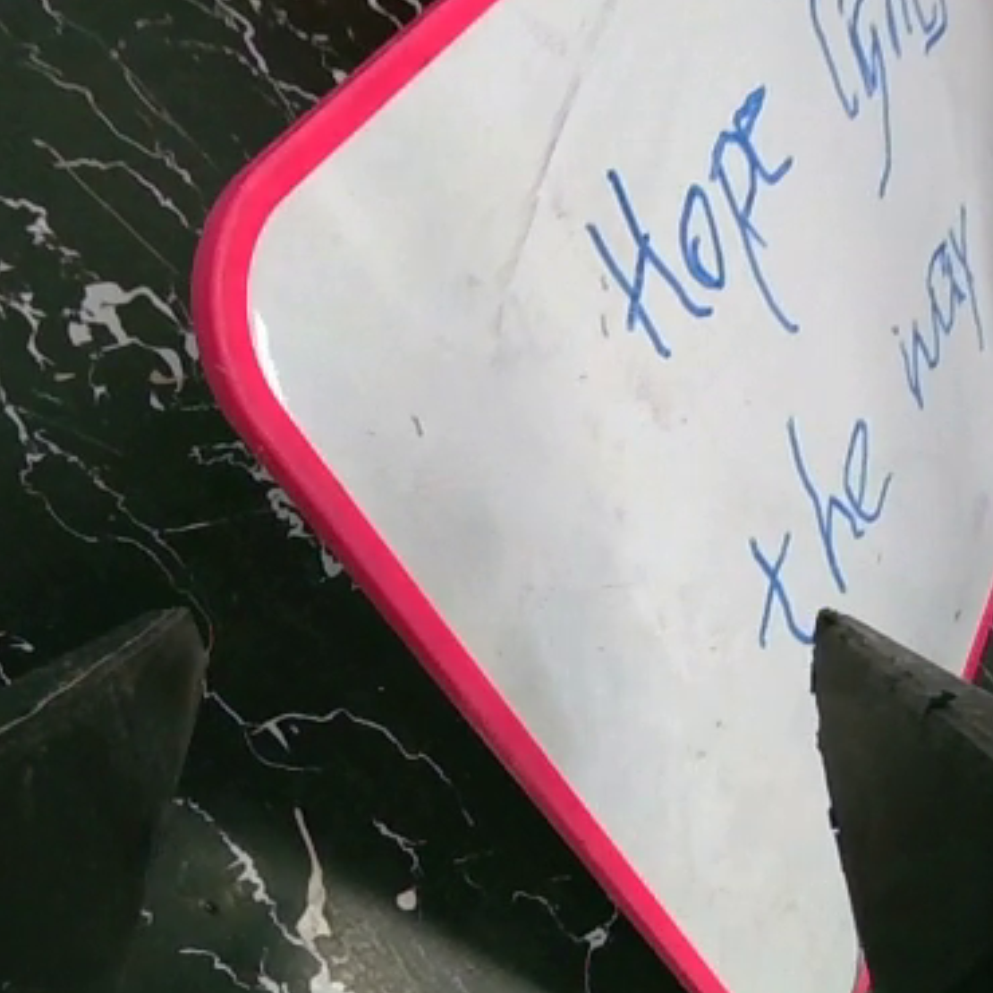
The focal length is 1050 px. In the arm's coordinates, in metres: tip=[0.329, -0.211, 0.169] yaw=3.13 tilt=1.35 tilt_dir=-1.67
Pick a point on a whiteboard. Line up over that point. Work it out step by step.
Whiteboard: pixel (645, 320)
Where the gripper would land: (442, 686)
Gap right in the picture ≈ 0.036 m
Gap up in the picture ≈ 0.075 m
Picture right, in the arm's axes = (cos(yaw), sin(yaw)) = (cos(3.13), sin(3.13)) = (-1.000, 0.012)
Picture up, in the arm's axes = (-sin(yaw), cos(yaw)) = (-0.012, -1.000)
Move = gap right × picture right + gap up × picture up = 0.036 × (-1.000, 0.012) + 0.075 × (-0.012, -1.000) = (-0.037, -0.075) m
Goal = tip + move = (0.329, -0.211) + (-0.037, -0.075) = (0.292, -0.286) m
Distance to move = √((-0.037)² + (-0.075)²) = 0.084 m
Lined up to begin with (within 0.02 m)? 0.084 ≥ 0.02, so no
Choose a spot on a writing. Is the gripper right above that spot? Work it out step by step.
Writing: pixel (889, 14)
Where the gripper would land: (442, 686)
Gap right in the picture ≈ 0.124 m
Gap up in the picture ≈ 0.208 m
Picture right, in the arm's axes = (cos(yaw), sin(yaw)) = (cos(3.13), sin(3.13)) = (-1.000, 0.012)
Picture up, in the arm's axes = (-sin(yaw), cos(yaw)) = (-0.012, -1.000)
Move = gap right × picture right + gap up × picture up = 0.124 × (-1.000, 0.012) + 0.208 × (-0.012, -1.000) = (-0.126, -0.207) m
Goal = tip + move = (0.329, -0.211) + (-0.126, -0.207) = (0.203, -0.418) m
Distance to move = √((-0.126)² + (-0.207)²) = 0.242 m
Lined up (within 0.02 m)? 0.242 ≥ 0.02, so no
